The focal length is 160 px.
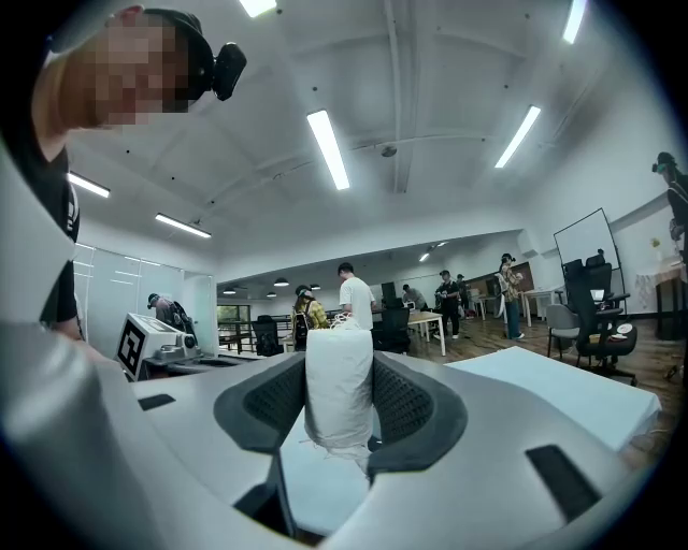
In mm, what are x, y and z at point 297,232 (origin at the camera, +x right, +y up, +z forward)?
(-1025, 944, 3757)

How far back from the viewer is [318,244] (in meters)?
3.577

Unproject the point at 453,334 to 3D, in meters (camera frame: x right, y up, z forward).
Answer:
(2.703, -1.502, 3.299)

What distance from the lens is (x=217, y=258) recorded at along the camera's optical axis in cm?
433.7

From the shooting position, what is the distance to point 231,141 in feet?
6.063

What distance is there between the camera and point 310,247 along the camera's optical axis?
3.614 meters

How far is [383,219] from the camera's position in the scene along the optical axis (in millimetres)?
3328

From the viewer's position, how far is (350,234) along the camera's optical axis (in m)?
3.438

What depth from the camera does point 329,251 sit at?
137.23 inches

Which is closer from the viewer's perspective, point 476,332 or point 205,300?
point 476,332

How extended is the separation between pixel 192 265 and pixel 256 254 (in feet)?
6.097

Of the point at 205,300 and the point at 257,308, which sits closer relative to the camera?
the point at 205,300

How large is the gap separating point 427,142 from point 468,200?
170.9 cm

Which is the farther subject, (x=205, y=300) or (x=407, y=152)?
(x=205, y=300)

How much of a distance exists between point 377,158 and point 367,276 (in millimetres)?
4290

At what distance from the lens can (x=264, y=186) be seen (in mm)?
2940

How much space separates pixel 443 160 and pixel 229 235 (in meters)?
5.758

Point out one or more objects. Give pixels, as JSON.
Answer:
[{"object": "white roll", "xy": [339, 387]}]
